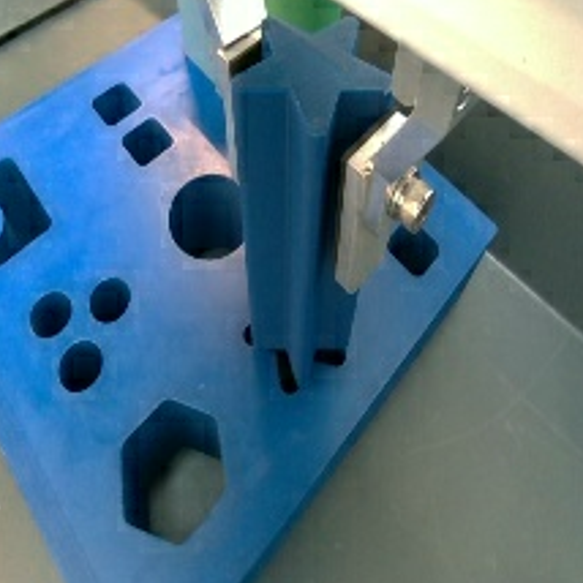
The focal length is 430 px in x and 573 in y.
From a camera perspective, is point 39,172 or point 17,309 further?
point 39,172

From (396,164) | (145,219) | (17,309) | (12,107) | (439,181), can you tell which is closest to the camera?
(396,164)

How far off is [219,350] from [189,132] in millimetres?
107

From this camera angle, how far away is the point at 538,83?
66 millimetres

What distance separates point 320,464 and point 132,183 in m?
0.146

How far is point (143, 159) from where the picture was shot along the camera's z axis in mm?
256

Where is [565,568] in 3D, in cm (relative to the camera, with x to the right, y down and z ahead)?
(13.4, 10.2, 20.9)

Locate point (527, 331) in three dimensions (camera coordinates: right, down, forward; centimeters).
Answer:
(14.5, 1.8, 26.3)

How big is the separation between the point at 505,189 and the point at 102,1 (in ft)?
1.162

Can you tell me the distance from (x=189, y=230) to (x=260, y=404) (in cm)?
10.3

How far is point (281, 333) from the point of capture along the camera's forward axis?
170 millimetres

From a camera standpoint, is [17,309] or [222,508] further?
[17,309]

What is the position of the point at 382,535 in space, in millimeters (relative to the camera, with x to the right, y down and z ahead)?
(45, 90, 210)

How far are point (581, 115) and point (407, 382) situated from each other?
19.1 centimetres

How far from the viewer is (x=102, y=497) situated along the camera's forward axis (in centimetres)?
16.1

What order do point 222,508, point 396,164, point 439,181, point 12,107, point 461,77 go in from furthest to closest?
1. point 12,107
2. point 439,181
3. point 222,508
4. point 396,164
5. point 461,77

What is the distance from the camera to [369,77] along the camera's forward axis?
11.5 centimetres

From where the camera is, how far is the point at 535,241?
0.264 metres

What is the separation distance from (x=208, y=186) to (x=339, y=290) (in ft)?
0.367

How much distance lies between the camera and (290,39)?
4.95 inches

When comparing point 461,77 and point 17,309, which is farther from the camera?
point 17,309

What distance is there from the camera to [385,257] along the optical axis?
0.216 meters

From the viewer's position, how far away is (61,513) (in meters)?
0.158
